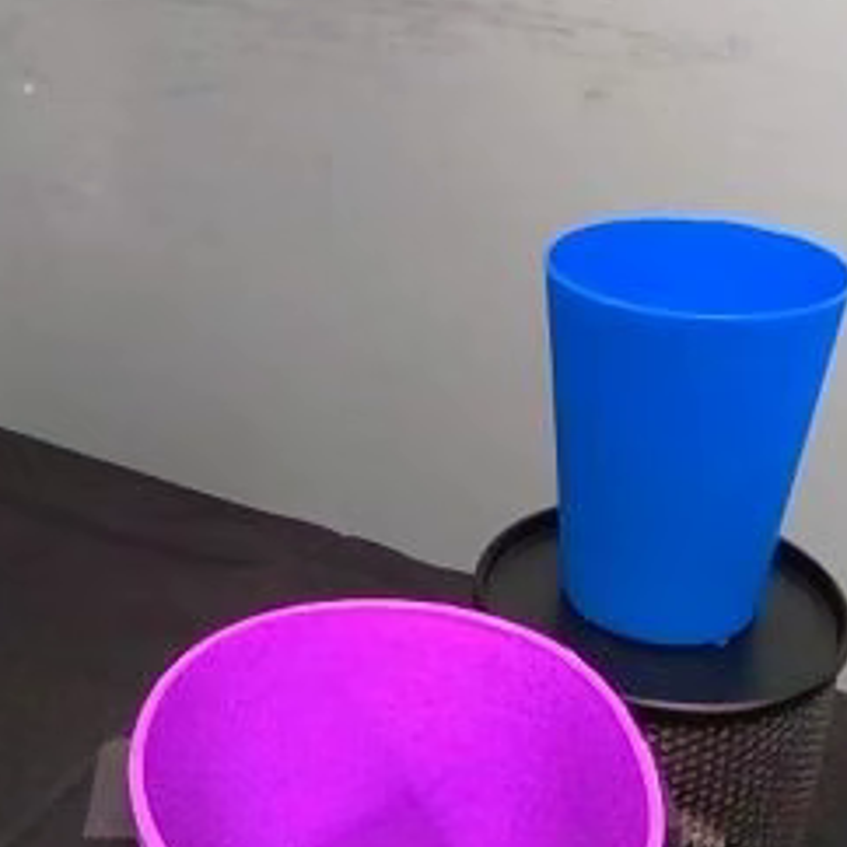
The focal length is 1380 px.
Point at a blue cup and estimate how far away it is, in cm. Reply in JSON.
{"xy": [691, 327], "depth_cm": 26.5}
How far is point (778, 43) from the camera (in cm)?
66.6
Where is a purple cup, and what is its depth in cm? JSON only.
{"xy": [397, 806], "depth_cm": 16.0}
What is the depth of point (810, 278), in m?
0.299
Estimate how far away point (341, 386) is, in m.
0.876
